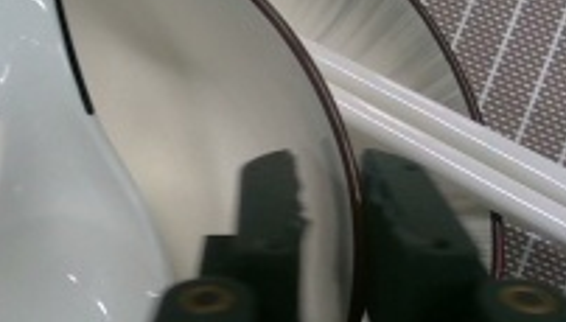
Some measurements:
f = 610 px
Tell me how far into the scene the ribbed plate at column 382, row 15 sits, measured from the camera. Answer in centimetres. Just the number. 14.5
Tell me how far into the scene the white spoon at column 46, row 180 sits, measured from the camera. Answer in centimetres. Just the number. 10.6
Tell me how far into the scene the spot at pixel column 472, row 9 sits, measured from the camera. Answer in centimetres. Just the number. 17.1
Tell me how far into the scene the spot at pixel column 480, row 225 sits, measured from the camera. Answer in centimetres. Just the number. 13.1
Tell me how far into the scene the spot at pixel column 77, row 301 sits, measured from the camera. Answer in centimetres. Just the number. 12.2
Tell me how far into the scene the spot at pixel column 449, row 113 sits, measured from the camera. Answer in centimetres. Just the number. 13.5
